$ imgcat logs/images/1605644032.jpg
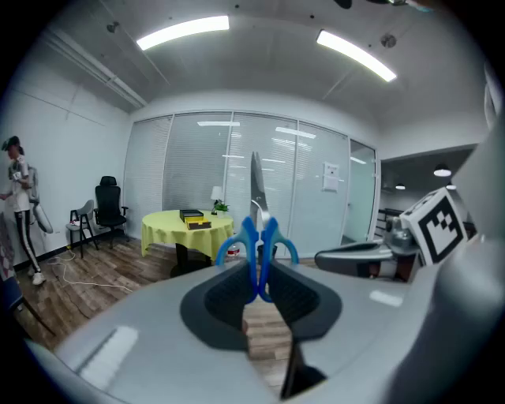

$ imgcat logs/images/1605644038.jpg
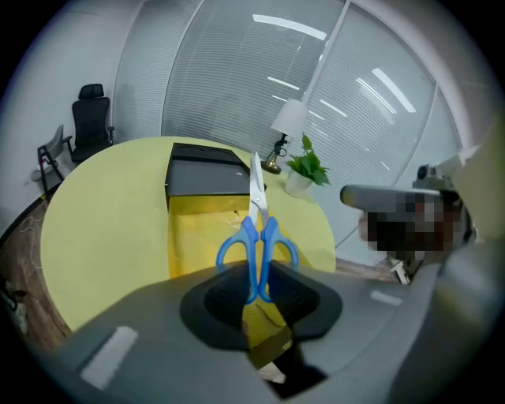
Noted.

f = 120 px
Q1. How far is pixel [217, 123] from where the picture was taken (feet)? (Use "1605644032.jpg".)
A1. I'd estimate 5.6 ft.

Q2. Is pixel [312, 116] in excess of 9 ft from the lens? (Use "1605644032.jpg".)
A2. no

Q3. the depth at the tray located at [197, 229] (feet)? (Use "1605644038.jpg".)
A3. Looks like 0.7 ft.

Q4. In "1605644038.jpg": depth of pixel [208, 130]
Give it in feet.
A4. The camera is 2.6 ft from pixel [208, 130].

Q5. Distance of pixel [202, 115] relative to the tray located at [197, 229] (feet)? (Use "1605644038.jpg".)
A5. About 3.1 ft apart.

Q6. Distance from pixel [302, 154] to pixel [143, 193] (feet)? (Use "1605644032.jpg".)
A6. It's about 9.5 ft.

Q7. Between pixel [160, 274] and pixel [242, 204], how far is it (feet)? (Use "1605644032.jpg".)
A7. Roughly 4.8 ft in a straight line.

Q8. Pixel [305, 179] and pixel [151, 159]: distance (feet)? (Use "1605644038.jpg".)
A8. Estimated: 1.8 ft.

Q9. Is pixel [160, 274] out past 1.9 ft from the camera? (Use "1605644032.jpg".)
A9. yes

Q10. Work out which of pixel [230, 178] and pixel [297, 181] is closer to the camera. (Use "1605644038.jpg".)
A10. It looks like pixel [230, 178] is nearer.

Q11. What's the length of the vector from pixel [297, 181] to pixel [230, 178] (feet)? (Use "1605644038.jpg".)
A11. approx 0.9 ft

